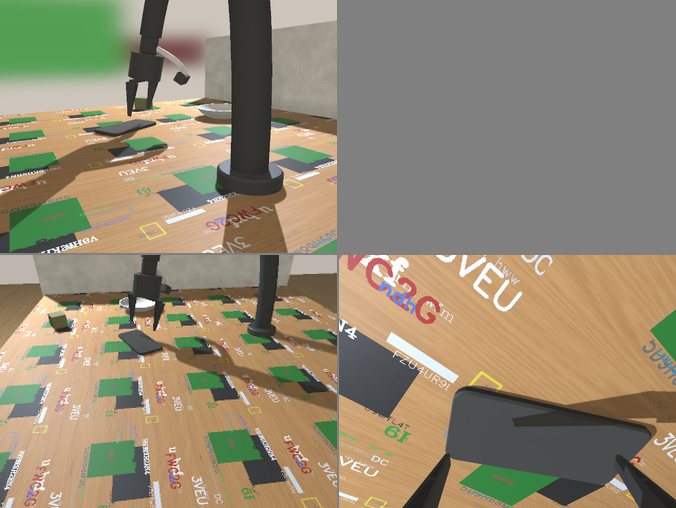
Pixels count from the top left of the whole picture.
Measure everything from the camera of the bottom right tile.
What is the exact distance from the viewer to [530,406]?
0.140 metres

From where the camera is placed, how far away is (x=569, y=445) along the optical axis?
161 millimetres

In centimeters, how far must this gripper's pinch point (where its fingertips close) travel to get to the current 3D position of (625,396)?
8.4

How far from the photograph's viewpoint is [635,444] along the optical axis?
0.160 meters

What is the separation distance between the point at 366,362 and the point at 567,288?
13.5 centimetres

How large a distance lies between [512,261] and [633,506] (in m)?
0.286

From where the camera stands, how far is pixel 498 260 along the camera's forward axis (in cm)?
10.0

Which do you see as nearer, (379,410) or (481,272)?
(481,272)

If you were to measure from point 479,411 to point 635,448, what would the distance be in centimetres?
13.3

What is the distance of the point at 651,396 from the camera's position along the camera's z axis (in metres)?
0.144

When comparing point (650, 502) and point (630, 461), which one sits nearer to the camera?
point (650, 502)

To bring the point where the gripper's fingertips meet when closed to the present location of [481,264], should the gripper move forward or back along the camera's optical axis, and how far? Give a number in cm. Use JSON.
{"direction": "back", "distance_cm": 1.9}

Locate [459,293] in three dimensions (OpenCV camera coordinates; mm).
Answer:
(-27, -49, 108)

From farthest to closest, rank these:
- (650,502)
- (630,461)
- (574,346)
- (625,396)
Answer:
(630,461)
(625,396)
(574,346)
(650,502)

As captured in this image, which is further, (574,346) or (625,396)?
(625,396)

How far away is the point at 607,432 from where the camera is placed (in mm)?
153

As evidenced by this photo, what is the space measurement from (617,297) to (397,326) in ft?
0.422

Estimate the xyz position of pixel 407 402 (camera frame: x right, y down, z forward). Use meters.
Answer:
(-0.076, 0.016, 0.149)

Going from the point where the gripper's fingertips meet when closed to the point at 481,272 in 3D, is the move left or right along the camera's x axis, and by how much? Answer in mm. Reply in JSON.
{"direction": "left", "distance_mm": 29}

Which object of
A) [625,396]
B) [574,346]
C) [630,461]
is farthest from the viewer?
[630,461]

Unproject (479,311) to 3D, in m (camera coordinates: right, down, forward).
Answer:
(-0.016, -0.040, 0.113)

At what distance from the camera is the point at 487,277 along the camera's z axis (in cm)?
10.4

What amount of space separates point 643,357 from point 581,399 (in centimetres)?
4.8

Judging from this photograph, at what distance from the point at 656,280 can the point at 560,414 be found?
0.315 ft

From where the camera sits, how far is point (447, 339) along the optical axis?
0.122 meters

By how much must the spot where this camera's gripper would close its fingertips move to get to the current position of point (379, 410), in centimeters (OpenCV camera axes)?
(-11.7, -2.5, 3.4)

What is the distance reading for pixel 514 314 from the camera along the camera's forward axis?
11.4cm
